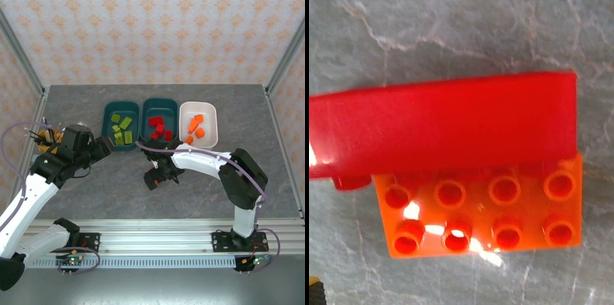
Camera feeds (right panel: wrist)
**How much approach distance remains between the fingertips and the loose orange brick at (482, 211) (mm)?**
Around 14 mm.

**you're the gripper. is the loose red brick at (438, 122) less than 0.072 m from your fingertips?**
Yep.

